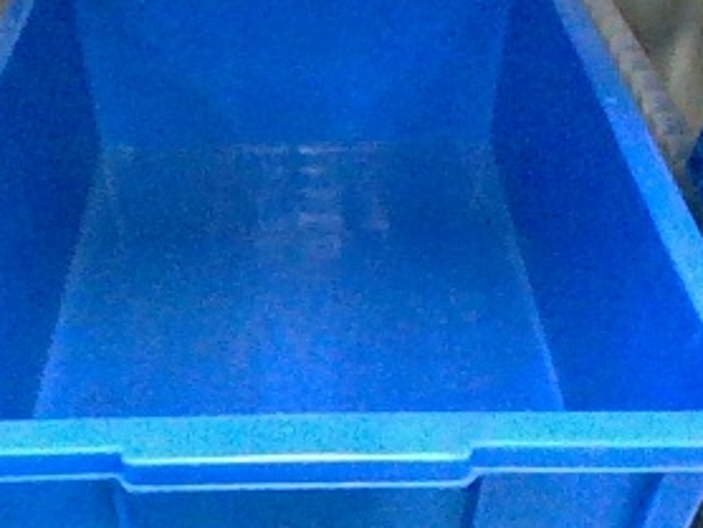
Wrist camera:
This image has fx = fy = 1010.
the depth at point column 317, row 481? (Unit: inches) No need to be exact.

13in

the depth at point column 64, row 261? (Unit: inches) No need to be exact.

26in

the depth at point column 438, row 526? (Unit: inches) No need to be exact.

15in

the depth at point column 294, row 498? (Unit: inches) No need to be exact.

14in

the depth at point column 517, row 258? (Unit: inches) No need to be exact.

28in

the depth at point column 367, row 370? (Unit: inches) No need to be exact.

24in

